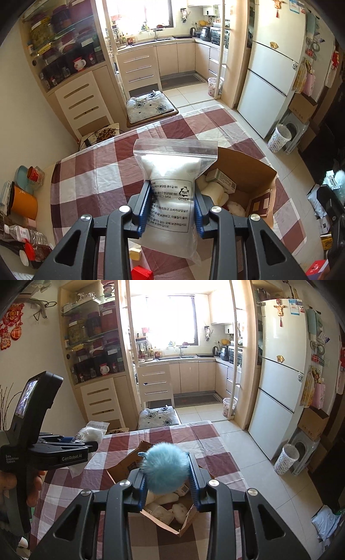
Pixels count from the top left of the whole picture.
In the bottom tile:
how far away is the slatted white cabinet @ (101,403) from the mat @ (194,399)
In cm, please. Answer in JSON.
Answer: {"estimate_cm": 179}
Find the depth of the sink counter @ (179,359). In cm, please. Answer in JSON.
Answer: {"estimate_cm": 230}
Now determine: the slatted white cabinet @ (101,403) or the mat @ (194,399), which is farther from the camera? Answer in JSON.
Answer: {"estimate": "mat"}
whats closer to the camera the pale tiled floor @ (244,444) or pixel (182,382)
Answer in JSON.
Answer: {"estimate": "pale tiled floor @ (244,444)"}
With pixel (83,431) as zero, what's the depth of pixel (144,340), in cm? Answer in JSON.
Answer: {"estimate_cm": 214}
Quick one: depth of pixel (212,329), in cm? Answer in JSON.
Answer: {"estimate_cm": 229}
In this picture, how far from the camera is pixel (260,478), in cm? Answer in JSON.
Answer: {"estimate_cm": 104}
